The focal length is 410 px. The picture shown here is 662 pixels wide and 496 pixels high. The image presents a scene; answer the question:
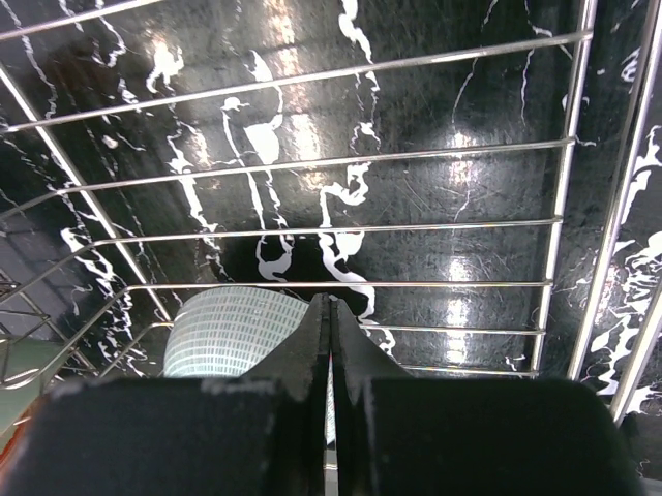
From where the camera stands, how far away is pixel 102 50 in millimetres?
163

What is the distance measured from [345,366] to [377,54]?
0.110 metres

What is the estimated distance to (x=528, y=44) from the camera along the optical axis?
128 mm

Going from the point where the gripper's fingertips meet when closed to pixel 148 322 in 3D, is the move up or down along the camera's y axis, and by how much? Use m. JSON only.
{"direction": "down", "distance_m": 0.032}

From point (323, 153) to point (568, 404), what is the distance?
15.1 cm

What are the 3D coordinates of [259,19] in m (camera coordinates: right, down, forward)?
(-0.027, -0.083, 0.142)

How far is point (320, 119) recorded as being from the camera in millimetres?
161

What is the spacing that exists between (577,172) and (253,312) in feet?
0.475

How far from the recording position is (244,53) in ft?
0.496

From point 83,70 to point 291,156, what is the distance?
0.096 meters

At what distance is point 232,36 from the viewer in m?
0.148

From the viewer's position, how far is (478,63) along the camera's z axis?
13.5 cm

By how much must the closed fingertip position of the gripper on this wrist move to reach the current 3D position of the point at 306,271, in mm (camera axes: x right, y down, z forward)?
(-14, -9, 70)

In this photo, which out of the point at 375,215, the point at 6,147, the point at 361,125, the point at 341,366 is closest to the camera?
the point at 341,366

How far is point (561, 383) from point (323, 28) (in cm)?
14.0

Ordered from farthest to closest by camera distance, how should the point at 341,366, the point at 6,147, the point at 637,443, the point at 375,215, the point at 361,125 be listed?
1. the point at 637,443
2. the point at 6,147
3. the point at 375,215
4. the point at 361,125
5. the point at 341,366

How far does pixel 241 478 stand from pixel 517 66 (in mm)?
147

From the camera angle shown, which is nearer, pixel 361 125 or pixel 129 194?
pixel 361 125

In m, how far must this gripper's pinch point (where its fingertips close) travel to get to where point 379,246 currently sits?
0.058

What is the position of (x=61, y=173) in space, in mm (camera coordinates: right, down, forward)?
(-146, -42, 214)

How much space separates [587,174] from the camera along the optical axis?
151mm

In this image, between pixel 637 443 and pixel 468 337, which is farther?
pixel 637 443

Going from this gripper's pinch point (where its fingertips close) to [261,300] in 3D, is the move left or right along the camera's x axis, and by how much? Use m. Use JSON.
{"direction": "left", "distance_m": 0.033}

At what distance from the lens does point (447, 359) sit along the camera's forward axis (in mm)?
241

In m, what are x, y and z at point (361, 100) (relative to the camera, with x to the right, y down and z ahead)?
(0.010, -0.057, 0.153)

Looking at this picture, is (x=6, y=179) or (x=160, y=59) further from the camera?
(x=6, y=179)

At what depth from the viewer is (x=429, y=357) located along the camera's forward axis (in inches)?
9.58
